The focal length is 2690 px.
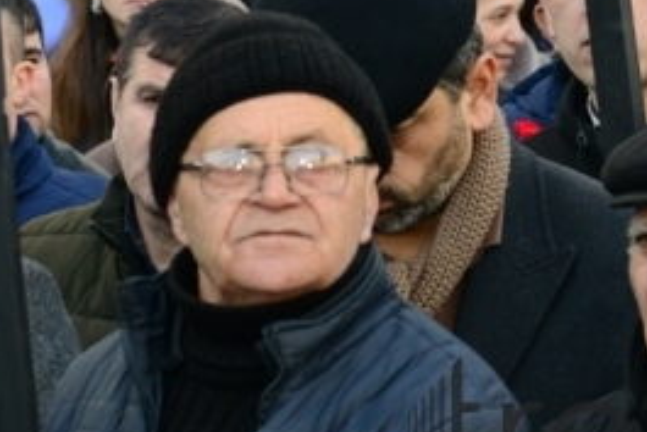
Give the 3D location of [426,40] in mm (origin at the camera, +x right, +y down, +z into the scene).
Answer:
(167, -287, 4390)

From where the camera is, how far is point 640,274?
13.0 ft

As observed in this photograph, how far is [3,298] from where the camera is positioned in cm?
382

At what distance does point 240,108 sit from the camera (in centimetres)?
377

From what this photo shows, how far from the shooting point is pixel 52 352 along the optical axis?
450 cm

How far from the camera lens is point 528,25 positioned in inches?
354

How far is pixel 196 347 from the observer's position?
381 centimetres

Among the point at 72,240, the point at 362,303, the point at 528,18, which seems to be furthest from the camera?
the point at 528,18

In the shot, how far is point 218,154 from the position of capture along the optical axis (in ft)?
12.4

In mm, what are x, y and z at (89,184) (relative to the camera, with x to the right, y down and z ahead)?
(-550, -74, 6309)

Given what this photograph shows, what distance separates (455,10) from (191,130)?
2.58ft

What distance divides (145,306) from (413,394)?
0.46 metres

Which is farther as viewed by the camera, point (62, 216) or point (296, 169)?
point (62, 216)

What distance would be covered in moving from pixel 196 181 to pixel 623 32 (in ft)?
3.53

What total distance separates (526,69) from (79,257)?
3033 millimetres

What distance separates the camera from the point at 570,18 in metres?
6.08

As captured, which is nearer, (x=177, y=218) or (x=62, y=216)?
(x=177, y=218)

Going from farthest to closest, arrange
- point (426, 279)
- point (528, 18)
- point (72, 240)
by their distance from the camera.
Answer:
point (528, 18), point (72, 240), point (426, 279)

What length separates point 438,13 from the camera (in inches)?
174

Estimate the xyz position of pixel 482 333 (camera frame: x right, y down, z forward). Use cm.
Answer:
(26, 19, 448)

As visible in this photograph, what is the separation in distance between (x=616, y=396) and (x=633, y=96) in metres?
0.66

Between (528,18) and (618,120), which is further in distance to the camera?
(528,18)

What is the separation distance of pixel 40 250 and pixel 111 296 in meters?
0.27
